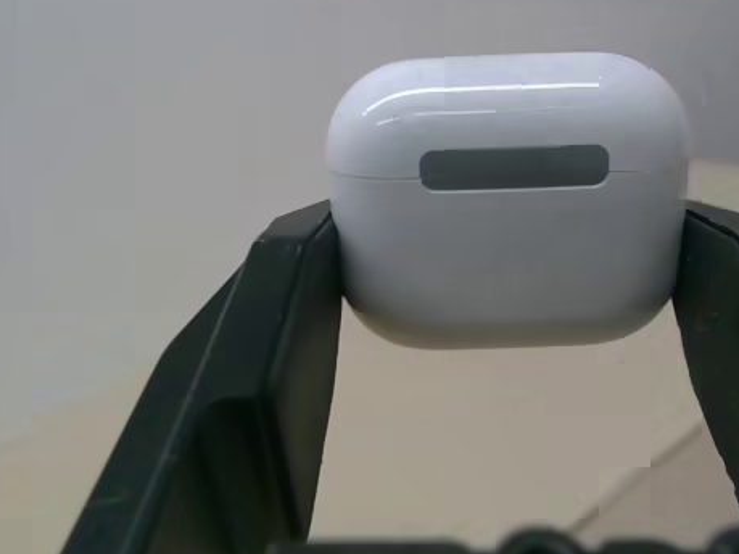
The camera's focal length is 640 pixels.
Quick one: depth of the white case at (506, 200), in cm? Roughly 8 centimeters from the viewpoint.
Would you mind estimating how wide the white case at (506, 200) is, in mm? It measures about 47 millimeters.
